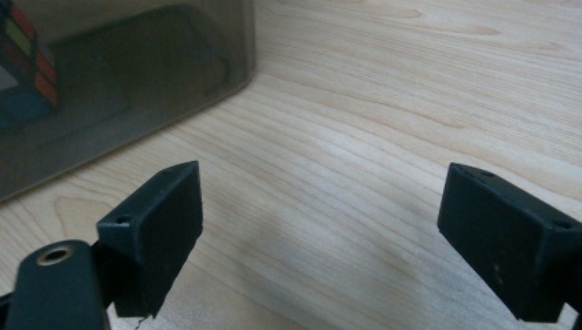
**I'd like the distance from the camera to the surface at (538, 61). In centimeters, please. Tell me briefly.**
It's about 17.5 centimetres away.

**Work out how far the surface at (446, 213) is from the camera's viewpoint. In centimeters, please. Tell me briefly.**
About 9.1 centimetres.

**I'd like to know the distance between the surface at (190, 261) and the surface at (63, 244). In centimeters, please. Tell me briefly.**
approx 6.0 centimetres

**From the camera, how far is the surface at (475, 88)? In centimeters, please. Tell me briefly.**
Looks like 16.5 centimetres.

